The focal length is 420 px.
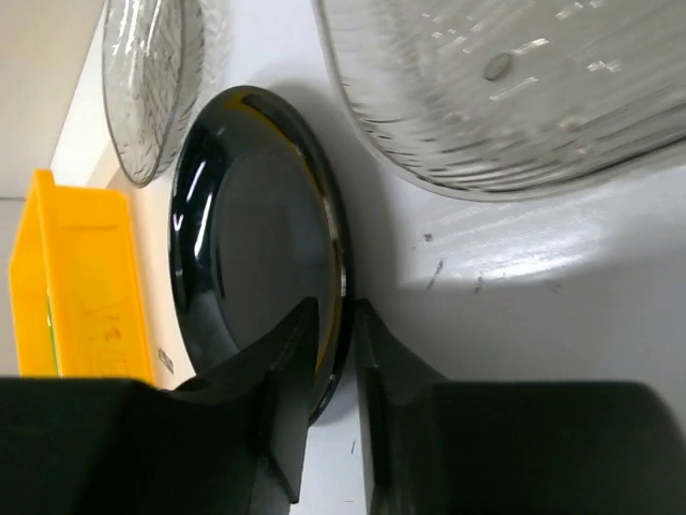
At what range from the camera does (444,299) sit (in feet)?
0.417

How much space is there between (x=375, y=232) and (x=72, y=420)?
0.392ft

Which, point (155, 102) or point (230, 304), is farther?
point (155, 102)

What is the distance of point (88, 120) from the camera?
43.0cm

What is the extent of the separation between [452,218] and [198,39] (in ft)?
0.565

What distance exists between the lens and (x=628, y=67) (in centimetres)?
8.6

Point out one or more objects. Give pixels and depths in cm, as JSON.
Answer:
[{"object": "black plate", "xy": [258, 259], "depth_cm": 19.1}]

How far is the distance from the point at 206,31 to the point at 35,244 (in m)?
0.389

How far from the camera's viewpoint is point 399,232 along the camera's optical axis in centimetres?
13.8

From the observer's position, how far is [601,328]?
96 millimetres

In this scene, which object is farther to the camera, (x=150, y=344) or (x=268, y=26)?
(x=150, y=344)

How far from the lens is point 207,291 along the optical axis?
22.5cm

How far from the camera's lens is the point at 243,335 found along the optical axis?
20.6cm

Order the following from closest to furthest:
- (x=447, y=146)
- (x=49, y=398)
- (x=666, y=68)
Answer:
(x=49, y=398) < (x=666, y=68) < (x=447, y=146)

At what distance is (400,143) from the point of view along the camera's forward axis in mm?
121

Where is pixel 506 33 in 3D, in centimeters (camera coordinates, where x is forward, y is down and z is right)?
(10.4, -5.5, 3.9)

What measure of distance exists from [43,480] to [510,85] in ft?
0.370

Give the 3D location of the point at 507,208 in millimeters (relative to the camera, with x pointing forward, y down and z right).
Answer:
(110, -12, 41)
